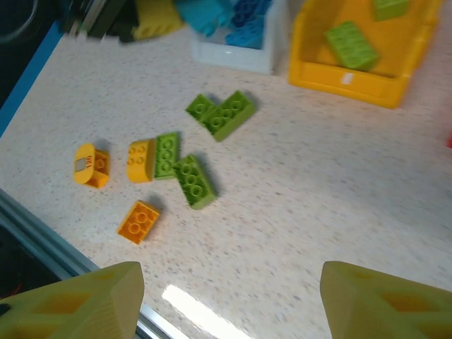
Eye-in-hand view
Q1. If a crop mistakenly cut the yellow-orange bin at (400, 39) out of the photo, which half was kept, right or left?
(A) left
(B) right
A1. (A)

Q2. Taking max over x of the image's centre point and the studded yellow block at (142, 151), which would be picked, the centre or the object?
(A) the object
(B) the centre
A2. (B)

Q3. In normalised coordinates running from -1 at the right edge to +1 at the left edge, is the yellow-orange bin at (400, 39)'s horizontal coordinate negative or positive?
(A) positive
(B) negative
A3. (B)

